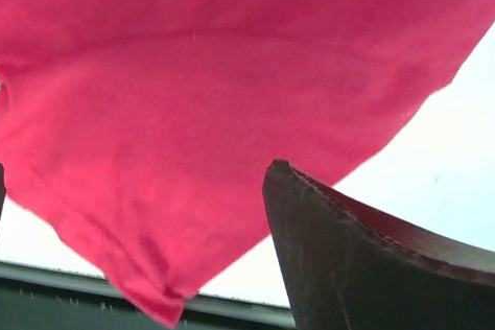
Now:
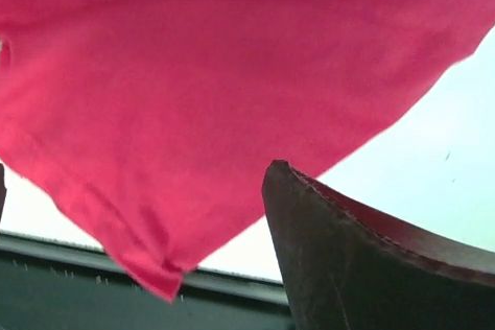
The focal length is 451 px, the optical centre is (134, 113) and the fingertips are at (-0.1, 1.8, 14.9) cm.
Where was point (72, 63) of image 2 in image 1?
[68, 101]
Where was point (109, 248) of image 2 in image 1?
[110, 276]
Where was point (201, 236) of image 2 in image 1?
[200, 263]
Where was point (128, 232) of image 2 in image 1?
[129, 260]
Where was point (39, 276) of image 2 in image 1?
[45, 303]
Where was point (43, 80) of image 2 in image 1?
[40, 118]
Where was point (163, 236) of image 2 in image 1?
[163, 263]
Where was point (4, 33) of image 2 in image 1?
[2, 75]
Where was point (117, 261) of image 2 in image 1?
[119, 289]
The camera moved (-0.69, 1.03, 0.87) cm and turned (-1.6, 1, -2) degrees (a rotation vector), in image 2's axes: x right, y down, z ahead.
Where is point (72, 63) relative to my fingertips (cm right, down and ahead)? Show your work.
Same point in image 1: (68, 101)
Lens distortion: small
With the camera's turn undone = (68, 101) rotated by (1.6, -1, 2) degrees = (61, 86)
Shift in y = 86 − 63 = 23 px
Pixels from centre = 86 − 113 = -27 px
Depth = (focal length × move down − pixels from centre × move ahead) / shift = (451 × 1.03 − (-27) × 0.87) / 23 = (464.53 − (-23.49)) / 23 = 488.02 / 23 = 21.2 cm
Right of the camera = (x − centre x) × depth / focal length = (72 − 134) × 21.2 / 451 = -2.9 cm
Down from the camera = (y − centre y) × depth / focal length = (63 − 113) × 21.2 / 451 = -2.4 cm
Offset = (right, down, depth) − fingertips = (-2.9, -2.4, 21.2) − (-0.1, 1.8, 14.9) = (-2.8, -4.2, 6.3) cm
If I closed now, would that point be between the fingertips? no
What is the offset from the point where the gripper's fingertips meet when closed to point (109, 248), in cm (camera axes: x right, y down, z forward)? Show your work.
Same point in image 1: (110, 276)
Lens distortion: small
With the camera's turn undone = (110, 276) rotated by (1.6, -1, 2) degrees = (97, 261)
Shift in y = 261 − 248 = 13 px
Pixels from centre = 261 − 113 = 148 px
Depth = (focal length × move down − pixels from centre × move ahead) / shift = (451 × 1.03 − 148 × 0.87) / 13 = (464.53 − 128.76) / 13 = 335.77 / 13 = 25.8 cm
Right of the camera = (x − centre x) × depth / focal length = (109 − 134) × 25.8 / 451 = -1.4 cm
Down from the camera = (y − centre y) × depth / focal length = (248 − 113) × 25.8 / 451 = 7.7 cm
Offset = (right, down, depth) − fingertips = (-1.4, 7.7, 25.8) − (-0.1, 1.8, 14.9) = (-1.3, 5.9, 10.9) cm
If I closed now, would that point be between the fingertips? no
